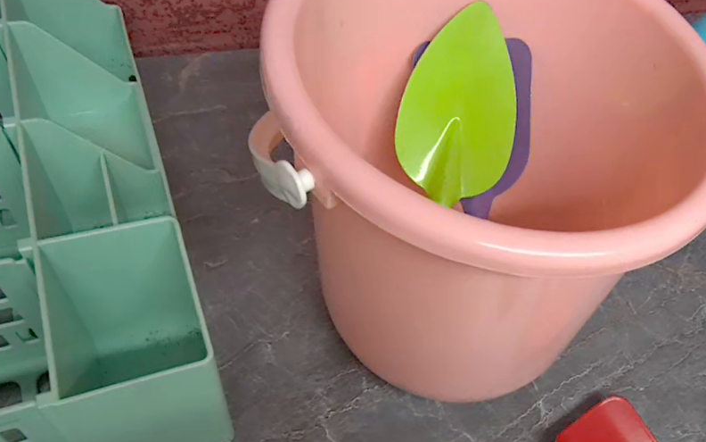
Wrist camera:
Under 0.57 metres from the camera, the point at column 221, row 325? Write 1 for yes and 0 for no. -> 1
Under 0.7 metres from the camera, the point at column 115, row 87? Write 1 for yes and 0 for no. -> 1
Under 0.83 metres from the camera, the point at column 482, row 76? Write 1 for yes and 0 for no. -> 1
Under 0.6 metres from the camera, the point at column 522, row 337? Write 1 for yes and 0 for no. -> 1
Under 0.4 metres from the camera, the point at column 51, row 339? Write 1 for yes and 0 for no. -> 1
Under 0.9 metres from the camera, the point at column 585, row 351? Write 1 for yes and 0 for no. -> 1
